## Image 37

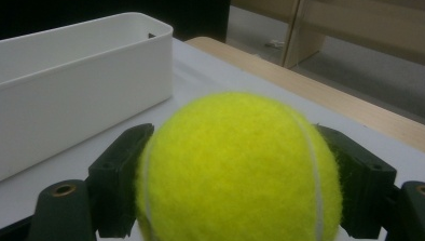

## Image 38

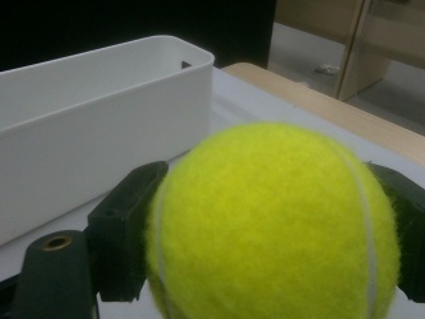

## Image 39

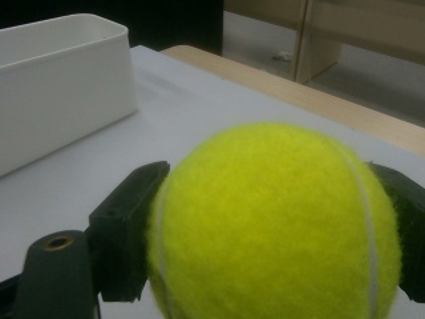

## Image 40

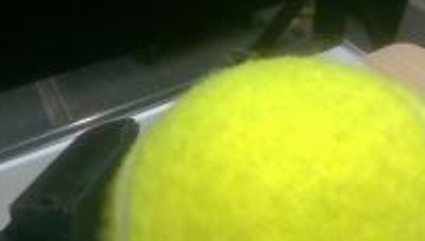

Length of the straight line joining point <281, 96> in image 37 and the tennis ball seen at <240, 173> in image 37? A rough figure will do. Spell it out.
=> twelve inches
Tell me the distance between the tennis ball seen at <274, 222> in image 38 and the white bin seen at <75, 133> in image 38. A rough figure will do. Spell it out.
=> eight inches
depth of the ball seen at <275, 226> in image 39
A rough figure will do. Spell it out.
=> two inches
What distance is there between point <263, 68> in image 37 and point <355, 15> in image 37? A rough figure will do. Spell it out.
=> forty-seven inches
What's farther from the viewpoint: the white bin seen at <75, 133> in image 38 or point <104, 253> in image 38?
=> the white bin seen at <75, 133> in image 38
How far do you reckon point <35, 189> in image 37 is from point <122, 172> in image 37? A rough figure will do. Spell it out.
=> nine inches
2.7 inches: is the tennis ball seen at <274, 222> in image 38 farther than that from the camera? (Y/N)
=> N
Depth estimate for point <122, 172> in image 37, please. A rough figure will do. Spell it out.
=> two inches
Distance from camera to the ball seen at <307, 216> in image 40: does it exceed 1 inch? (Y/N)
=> Y
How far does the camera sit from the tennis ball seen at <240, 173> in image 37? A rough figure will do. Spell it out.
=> two inches
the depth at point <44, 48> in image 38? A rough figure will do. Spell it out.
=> thirty-five inches
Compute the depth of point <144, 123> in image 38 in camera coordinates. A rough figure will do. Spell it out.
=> ten inches
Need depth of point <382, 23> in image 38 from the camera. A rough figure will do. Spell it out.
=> fifty-one inches
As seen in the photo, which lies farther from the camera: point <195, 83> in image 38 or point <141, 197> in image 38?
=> point <195, 83> in image 38
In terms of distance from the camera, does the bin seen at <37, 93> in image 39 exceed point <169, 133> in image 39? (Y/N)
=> N
